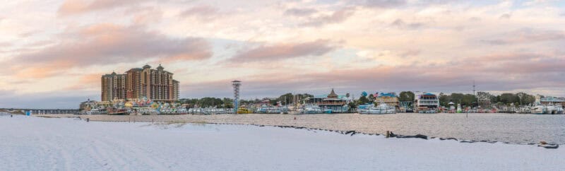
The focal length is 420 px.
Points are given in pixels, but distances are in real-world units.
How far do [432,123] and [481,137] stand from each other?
3663cm

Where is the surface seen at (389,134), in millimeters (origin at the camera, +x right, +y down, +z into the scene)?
(7806, 3581, 30641)

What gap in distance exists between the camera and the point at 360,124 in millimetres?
74125

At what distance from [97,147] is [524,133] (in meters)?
46.9

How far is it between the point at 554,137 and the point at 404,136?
22.0 metres

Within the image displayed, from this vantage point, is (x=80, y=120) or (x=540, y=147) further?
(x=80, y=120)

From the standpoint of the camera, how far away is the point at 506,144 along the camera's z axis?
83.3ft

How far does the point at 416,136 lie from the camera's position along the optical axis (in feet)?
97.5

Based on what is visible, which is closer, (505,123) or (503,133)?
(503,133)

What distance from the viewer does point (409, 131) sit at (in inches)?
2093

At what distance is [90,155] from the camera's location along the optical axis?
16.1 meters

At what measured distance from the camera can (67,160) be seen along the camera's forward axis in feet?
47.3

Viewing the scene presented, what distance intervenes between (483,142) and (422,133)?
2212 cm

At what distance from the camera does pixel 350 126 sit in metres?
68.6

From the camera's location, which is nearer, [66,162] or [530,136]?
[66,162]

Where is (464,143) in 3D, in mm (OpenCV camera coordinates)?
(11299, 3620, 26094)

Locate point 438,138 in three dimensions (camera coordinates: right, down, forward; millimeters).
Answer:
(10858, 3718, 29281)

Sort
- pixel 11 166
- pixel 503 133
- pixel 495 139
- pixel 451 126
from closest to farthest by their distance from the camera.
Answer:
pixel 11 166, pixel 495 139, pixel 503 133, pixel 451 126

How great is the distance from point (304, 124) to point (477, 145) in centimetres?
4899

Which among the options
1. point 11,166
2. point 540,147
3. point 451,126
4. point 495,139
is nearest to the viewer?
point 11,166

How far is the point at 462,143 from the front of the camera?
26438mm

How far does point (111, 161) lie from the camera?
14.7 m

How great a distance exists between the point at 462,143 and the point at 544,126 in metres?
46.0
